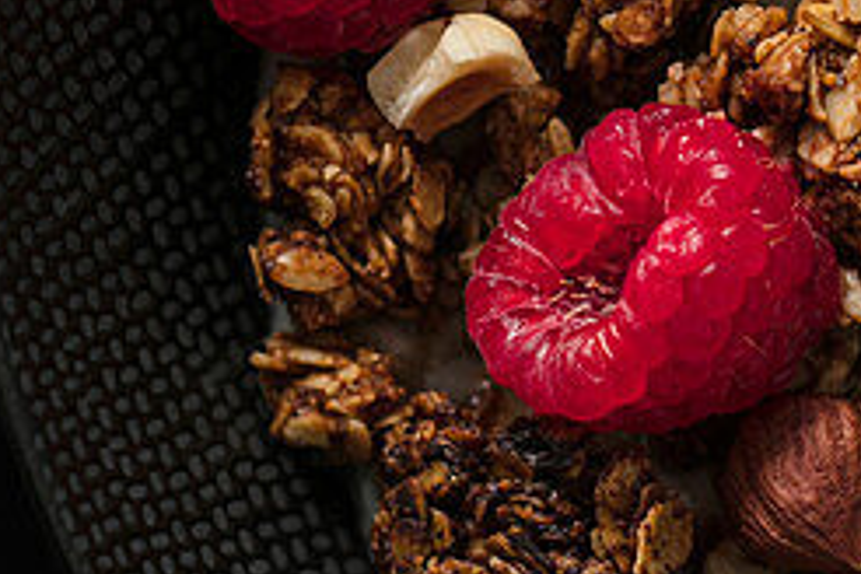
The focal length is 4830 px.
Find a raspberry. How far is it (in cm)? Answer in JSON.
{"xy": [652, 274], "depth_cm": 30.2}
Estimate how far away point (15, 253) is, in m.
0.317
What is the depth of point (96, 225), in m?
0.321
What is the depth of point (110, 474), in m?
0.319
